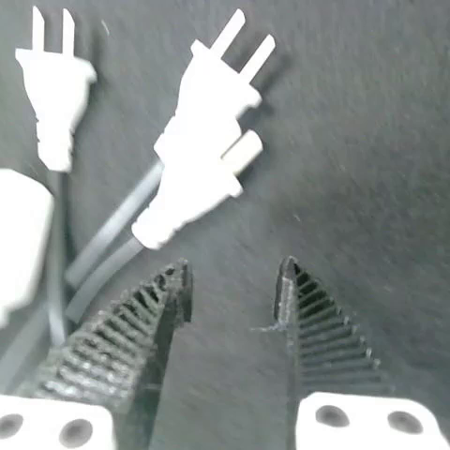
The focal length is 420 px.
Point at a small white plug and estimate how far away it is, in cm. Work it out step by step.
Position in the image: (57, 79)
Edges: (28, 94), (96, 78)
Size in pixels = √((96 − 28)² + (94 − 78)²) = 70 px
Actual size ≈ 2.7 cm
Depth = focal length × actual size ÷ size in pixels = 420 × 2.7 ÷ 70 = 16.2 cm
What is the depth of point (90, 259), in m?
0.16
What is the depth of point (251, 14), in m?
0.14
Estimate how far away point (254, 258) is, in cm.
14.4
